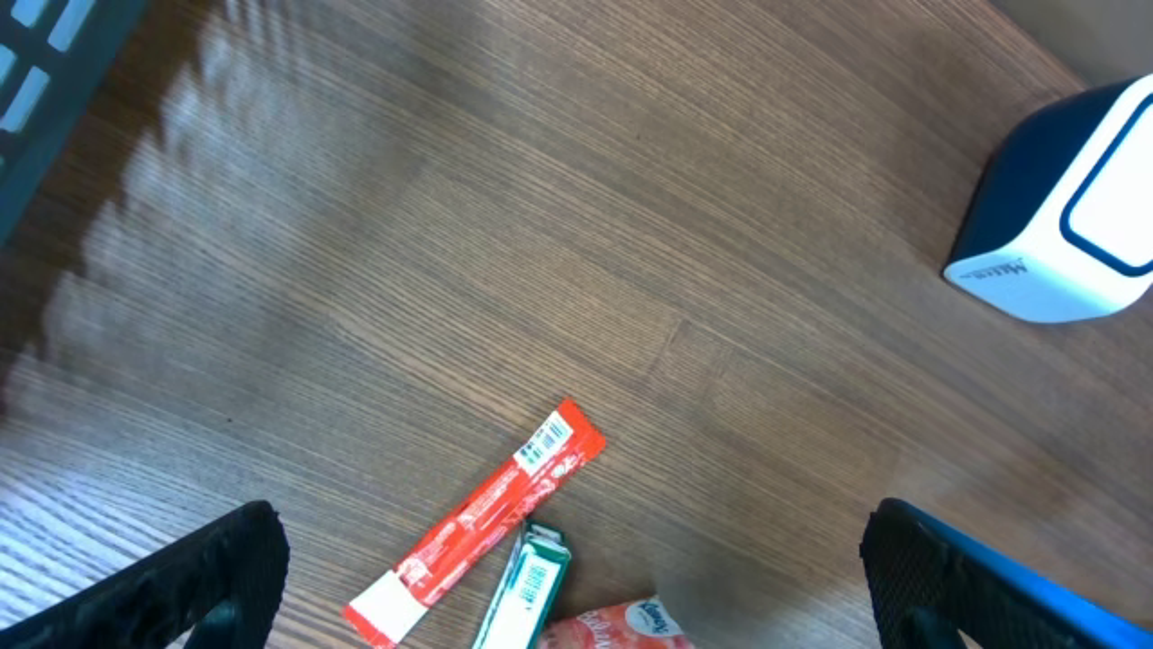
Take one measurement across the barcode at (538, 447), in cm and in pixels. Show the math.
Actual size ≈ 3.2 cm
Opposite edges: (521, 466), (564, 422)
Apparent size = √((564 - 521)² + (466 - 422)²) = 62 px
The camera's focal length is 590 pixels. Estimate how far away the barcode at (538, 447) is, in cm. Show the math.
Distance from the camera = focal length · actual size / apparent size = 590 · 3.2 / 62 = 30.5 cm
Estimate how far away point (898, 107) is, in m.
0.36
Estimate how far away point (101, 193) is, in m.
0.27
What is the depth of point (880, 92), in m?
0.36
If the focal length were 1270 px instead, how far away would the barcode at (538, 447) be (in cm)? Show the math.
Distance from the camera = focal length · actual size / apparent size = 1270 · 3.2 / 62 = 65.5 cm
